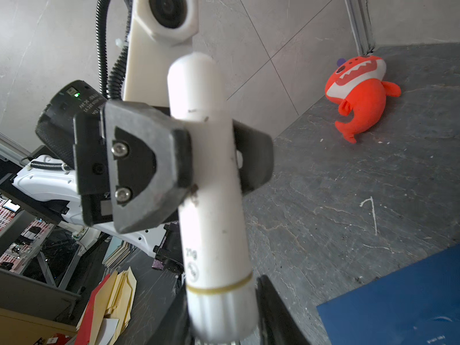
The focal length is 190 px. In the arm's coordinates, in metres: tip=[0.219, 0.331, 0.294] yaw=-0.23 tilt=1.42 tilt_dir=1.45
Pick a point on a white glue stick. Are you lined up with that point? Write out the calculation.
White glue stick: at (211, 209)
Going straight down, the gripper lands: below the picture
Gap right in the picture: about 0.025 m
Gap up in the picture: about 0.000 m
Picture right, in the arm's axes = (cos(yaw), sin(yaw)) = (cos(-0.23), sin(-0.23)) = (0.974, -0.228)
Picture up, in the arm's axes = (-sin(yaw), cos(yaw)) = (0.228, 0.974)
Move = gap right * picture right + gap up * picture up = 0.025 * (0.974, -0.228) + 0.000 * (0.228, 0.974) = (0.024, -0.006) m
Target = tip + move = (0.219, 0.331) + (0.024, -0.006) = (0.243, 0.325) m
Length of the move = sqrt(0.024^2 + (-0.006)^2) = 0.025 m
Lined up (within 0.02 m)? 0.025 >= 0.02, so no
